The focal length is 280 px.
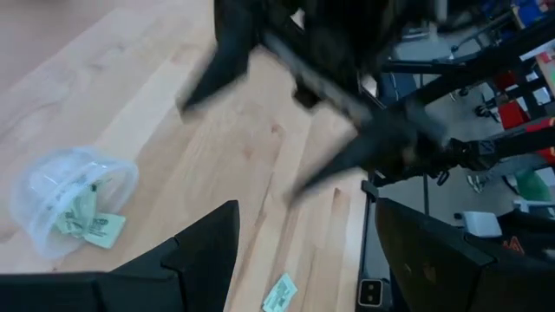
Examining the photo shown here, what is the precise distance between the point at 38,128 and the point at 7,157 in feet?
0.130

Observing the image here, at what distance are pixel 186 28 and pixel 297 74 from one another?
0.350m

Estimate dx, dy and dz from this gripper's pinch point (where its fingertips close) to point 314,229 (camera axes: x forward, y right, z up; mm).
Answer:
(371, 49, -101)

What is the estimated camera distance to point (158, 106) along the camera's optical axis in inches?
15.22

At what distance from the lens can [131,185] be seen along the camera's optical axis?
0.330 metres

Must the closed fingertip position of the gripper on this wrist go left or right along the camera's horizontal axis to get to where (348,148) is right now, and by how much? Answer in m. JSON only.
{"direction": "right", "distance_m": 0.028}

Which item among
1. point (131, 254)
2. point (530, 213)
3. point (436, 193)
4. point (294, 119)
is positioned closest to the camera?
point (131, 254)

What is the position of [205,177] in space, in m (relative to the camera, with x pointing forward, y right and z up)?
(0.392, -0.104, -0.025)

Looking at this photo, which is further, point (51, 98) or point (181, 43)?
point (181, 43)

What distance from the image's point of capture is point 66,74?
33.0cm

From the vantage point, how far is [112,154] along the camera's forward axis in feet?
1.081

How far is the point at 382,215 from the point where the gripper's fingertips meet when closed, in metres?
0.028

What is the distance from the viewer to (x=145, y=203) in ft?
1.090

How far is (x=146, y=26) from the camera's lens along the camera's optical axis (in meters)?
0.420

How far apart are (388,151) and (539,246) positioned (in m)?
1.323

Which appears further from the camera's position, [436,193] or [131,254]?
[436,193]

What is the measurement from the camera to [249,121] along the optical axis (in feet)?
1.564

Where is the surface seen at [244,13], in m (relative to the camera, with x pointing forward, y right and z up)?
(0.175, -0.022, 0.091)

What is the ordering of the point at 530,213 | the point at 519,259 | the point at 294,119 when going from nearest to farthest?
the point at 519,259 < the point at 294,119 < the point at 530,213

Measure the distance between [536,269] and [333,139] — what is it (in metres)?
0.559

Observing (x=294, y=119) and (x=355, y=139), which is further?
(x=294, y=119)

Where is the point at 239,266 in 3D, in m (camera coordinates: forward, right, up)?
(0.375, -0.053, -0.143)

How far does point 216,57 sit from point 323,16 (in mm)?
75

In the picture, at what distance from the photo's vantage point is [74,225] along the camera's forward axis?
0.279 meters

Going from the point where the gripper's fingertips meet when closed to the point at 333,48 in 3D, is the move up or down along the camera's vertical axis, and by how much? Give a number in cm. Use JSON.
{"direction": "up", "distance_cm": 9.2}

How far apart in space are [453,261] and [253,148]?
40.9 centimetres

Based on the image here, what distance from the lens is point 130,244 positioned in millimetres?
307
